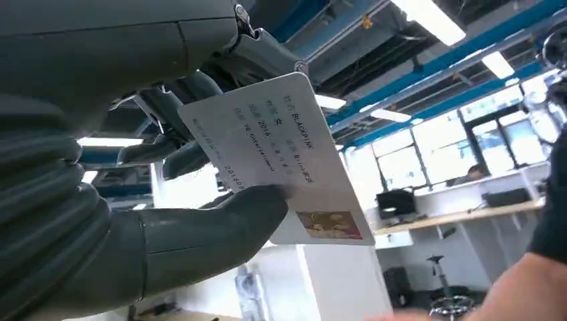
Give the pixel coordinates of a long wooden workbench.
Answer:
(462, 217)

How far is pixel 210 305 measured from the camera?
1.067m

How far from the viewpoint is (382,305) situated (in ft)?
1.849
